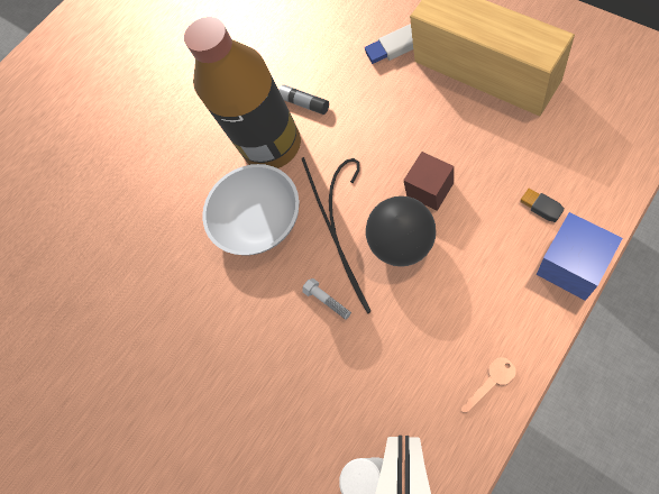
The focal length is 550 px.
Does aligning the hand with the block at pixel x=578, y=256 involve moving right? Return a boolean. True
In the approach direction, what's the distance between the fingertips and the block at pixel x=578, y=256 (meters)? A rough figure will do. 0.25 m.
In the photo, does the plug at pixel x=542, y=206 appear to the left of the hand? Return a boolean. False
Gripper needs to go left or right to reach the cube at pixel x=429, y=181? Right.
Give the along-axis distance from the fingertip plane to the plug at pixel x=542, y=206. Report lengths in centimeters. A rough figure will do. 31 cm.
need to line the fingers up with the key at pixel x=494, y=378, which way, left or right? Right.
